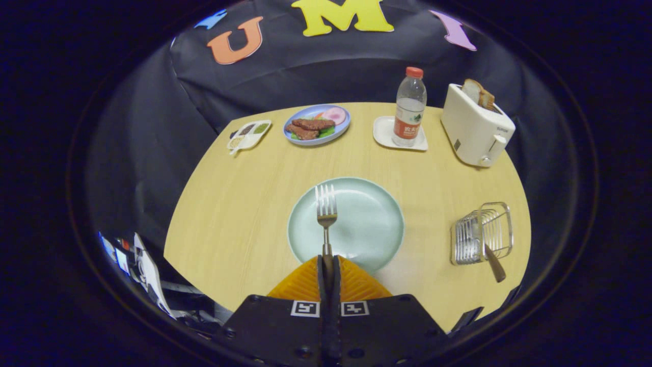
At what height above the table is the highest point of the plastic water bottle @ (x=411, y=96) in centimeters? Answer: 21.8
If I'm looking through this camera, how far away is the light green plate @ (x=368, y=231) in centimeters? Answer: 28.1
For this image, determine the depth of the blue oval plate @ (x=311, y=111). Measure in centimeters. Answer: 51.2
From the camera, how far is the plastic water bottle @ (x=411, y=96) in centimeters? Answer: 23.8
